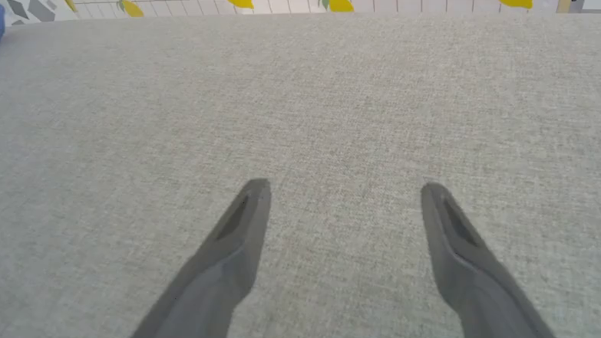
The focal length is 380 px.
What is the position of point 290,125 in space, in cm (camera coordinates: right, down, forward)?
(-0.4, -2.1, 17.9)

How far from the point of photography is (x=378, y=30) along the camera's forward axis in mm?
244

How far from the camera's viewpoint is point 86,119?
21.9 centimetres

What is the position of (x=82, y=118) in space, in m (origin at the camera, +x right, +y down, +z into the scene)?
(-0.122, -0.029, 0.221)

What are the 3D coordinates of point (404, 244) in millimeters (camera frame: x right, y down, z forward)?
(34, 25, 123)

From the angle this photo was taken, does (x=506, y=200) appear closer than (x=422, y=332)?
No

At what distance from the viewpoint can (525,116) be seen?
15.6 centimetres

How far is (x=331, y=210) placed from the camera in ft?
0.452

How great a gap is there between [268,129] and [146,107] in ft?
0.264

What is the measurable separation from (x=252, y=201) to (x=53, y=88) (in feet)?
0.754

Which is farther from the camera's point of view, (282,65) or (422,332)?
(282,65)

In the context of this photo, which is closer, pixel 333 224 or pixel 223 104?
pixel 333 224

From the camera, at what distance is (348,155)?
0.158m

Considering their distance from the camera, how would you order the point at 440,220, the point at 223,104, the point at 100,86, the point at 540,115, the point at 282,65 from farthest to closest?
1. the point at 100,86
2. the point at 282,65
3. the point at 223,104
4. the point at 540,115
5. the point at 440,220

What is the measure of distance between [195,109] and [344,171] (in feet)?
0.317

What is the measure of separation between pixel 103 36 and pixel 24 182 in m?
0.191

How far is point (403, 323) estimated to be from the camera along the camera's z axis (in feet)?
0.348

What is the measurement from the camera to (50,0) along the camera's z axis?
1.124 m

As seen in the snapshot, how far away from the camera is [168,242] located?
142mm

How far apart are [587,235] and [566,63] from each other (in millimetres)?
111

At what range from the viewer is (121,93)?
9.27 inches

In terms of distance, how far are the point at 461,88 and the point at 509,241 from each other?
0.293 ft

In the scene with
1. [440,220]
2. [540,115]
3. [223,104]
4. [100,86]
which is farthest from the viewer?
[100,86]
